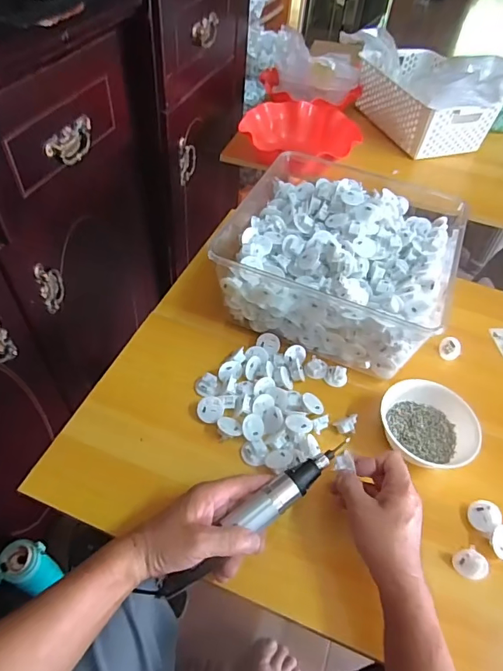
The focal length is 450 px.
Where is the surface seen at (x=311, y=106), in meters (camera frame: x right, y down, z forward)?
(0.120, -0.459, 0.907)

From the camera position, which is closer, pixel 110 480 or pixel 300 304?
pixel 110 480

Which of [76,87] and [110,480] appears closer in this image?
[110,480]

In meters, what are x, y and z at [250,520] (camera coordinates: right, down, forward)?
(-0.001, 0.180, 0.442)

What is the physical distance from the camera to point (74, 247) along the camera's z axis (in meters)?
0.681

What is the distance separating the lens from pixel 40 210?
0.584 metres

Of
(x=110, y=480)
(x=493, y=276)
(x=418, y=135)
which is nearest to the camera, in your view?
(x=110, y=480)

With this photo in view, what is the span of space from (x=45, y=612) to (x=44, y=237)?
1.479 ft

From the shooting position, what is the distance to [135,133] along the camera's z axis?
71.4cm

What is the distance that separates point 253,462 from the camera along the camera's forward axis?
0.540 m

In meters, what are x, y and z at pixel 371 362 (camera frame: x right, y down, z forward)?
(0.160, 0.035, 0.602)

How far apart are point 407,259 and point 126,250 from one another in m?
0.484

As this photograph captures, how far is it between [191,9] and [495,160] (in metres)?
0.674

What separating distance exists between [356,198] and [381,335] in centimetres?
22.0

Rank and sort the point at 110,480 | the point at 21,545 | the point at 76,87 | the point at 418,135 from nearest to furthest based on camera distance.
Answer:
the point at 110,480
the point at 76,87
the point at 21,545
the point at 418,135

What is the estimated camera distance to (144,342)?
0.631m

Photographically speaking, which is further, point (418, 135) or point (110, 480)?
point (418, 135)

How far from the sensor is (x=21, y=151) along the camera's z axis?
517 millimetres

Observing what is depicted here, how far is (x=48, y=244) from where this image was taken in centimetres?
62.7

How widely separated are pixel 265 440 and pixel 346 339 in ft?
0.543

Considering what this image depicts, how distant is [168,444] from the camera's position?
55.0 cm

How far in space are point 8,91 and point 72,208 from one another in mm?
188

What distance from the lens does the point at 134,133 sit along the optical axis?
712 mm
